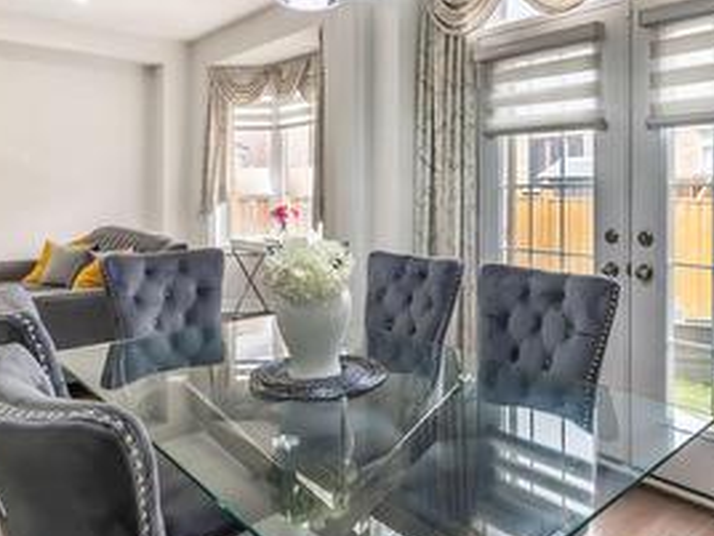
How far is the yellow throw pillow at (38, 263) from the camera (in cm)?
551.2
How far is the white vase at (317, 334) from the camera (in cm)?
181.2
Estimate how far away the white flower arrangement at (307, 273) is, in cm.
173.9
